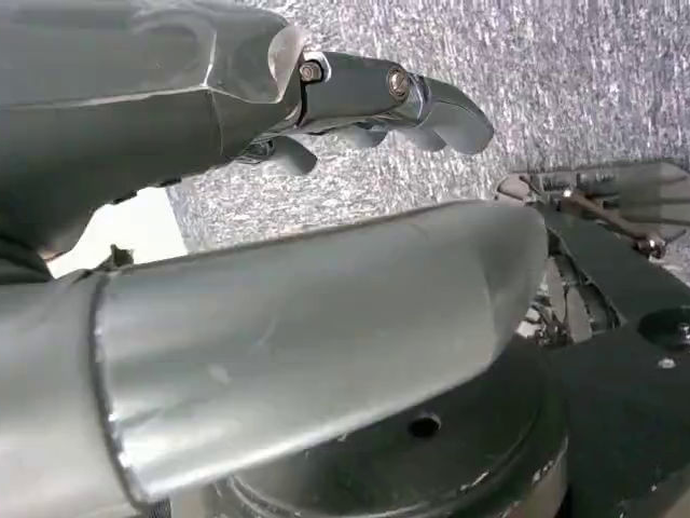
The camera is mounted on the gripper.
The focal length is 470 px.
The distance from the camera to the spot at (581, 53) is 52.4 centimetres.
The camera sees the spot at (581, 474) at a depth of 14.8 centimetres.
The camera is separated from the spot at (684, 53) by 47.0 centimetres.
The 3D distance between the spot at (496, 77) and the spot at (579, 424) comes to 52.2 centimetres.
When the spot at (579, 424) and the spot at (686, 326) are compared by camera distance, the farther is the spot at (686, 326).
